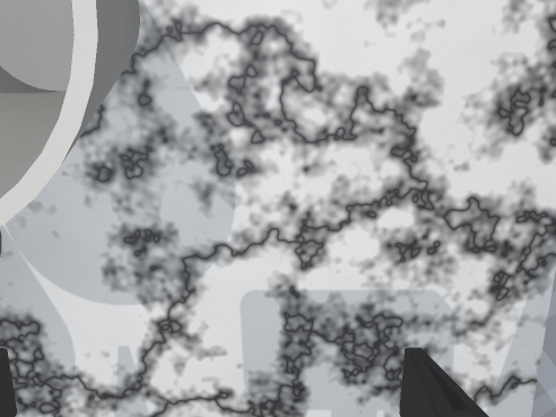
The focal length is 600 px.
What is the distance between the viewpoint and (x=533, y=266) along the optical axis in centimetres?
20.3

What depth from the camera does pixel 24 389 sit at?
0.20 m

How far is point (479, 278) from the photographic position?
7.98 inches

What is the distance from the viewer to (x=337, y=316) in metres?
0.20

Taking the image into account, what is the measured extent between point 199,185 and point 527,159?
0.334ft

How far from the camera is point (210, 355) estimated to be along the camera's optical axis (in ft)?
0.67

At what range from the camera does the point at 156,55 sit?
17.5cm

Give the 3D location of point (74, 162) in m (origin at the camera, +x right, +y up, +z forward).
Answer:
(-0.063, 0.014, 0.183)

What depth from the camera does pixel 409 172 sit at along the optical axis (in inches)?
7.49

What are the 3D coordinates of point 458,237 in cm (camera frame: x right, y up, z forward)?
(5.8, -1.0, 19.8)

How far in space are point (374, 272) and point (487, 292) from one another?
39mm

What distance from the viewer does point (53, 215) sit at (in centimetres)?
18.7

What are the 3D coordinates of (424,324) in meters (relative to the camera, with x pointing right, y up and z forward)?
(0.049, -0.039, 0.207)

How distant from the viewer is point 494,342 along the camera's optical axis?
0.690 feet
